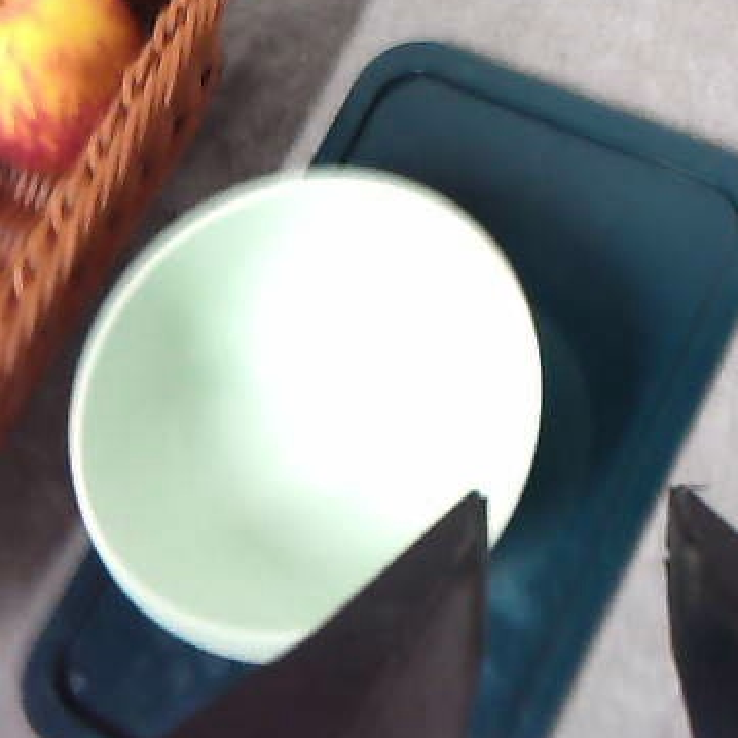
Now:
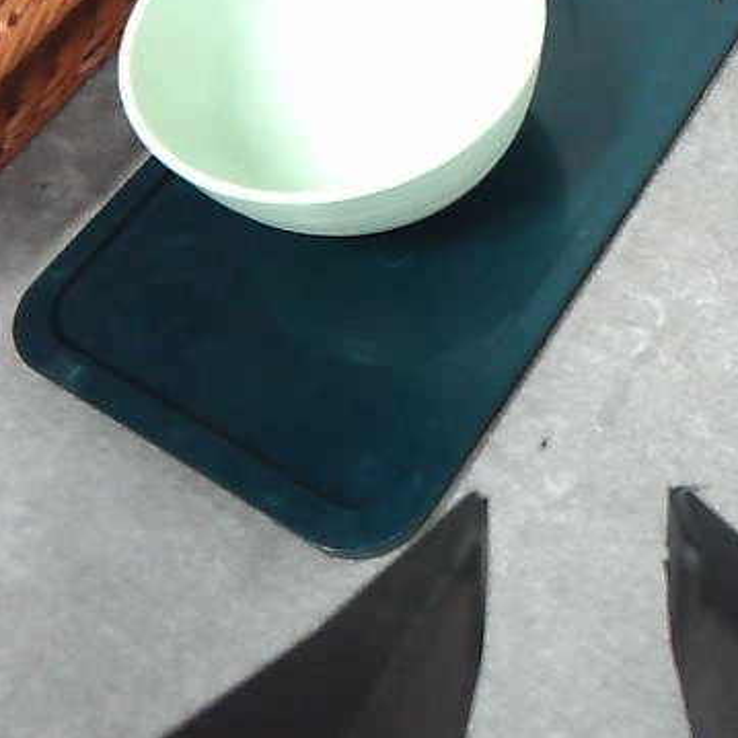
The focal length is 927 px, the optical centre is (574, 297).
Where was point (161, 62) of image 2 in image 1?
[119, 444]
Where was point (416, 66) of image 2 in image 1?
[403, 351]
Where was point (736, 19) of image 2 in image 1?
out of view
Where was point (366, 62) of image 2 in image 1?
[348, 350]
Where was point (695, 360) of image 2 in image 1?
out of view
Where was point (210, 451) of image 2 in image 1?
out of view
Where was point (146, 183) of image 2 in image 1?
hidden
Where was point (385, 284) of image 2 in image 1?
hidden
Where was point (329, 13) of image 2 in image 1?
[299, 307]
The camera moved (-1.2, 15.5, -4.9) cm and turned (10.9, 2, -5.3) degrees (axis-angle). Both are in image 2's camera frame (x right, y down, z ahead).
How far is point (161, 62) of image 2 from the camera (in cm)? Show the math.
Match in image 1: (119, 444)
Lens distortion: small
Without the rotation = (119, 444) rotated by (-10.9, -2, 5.3) degrees = (35, 589)
Parallax in y = 589 − 62 = 527 px
Pixels from centre = 589 − 297 = 292 px
Depth = (focal length × move down − pixels from centre × move ahead) ÷ parallax = (927 × 15.5 − 292 × (-4.9)) ÷ 527 = (14368.5 − (-1430.8)) ÷ 527 = 15799.3 ÷ 527 = 30.0 cm
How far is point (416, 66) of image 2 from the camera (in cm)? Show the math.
Match in image 1: (403, 351)
Lens distortion: small
Without the rotation = (403, 351) rotated by (-10.9, -2, 5.3) degrees = (351, 515)
Parallax in y = 515 − 66 = 449 px
Pixels from centre = 515 − 297 = 218 px
Depth = (focal length × move down − pixels from centre × move ahead) ÷ parallax = (927 × 15.5 − 218 × (-4.9)) ÷ 449 = (14368.5 − (-1068.2)) ÷ 449 = 15436.7 ÷ 449 = 34.4 cm
